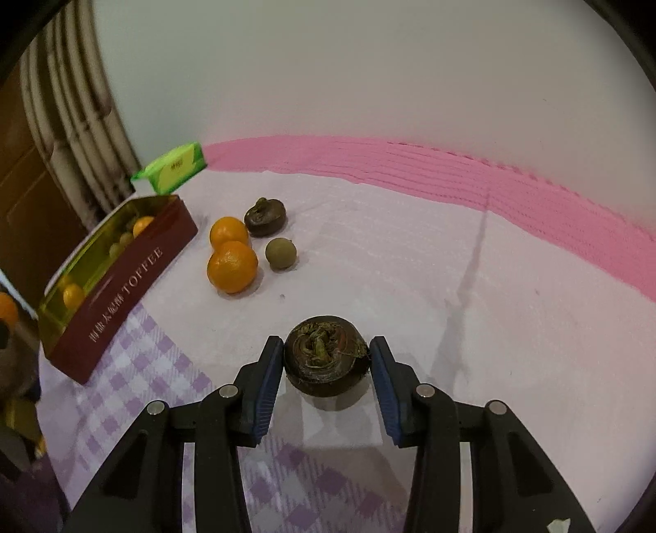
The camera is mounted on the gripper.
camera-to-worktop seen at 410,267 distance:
0.182 m.
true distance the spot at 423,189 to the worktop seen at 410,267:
0.120 m.
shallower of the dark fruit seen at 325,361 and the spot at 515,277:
The dark fruit seen at 325,361.
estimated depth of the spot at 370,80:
0.288 m.
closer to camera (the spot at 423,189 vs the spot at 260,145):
The spot at 423,189.
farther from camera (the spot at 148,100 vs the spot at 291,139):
The spot at 148,100.
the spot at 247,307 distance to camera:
0.181 m.
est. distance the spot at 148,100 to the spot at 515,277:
1.053 m.
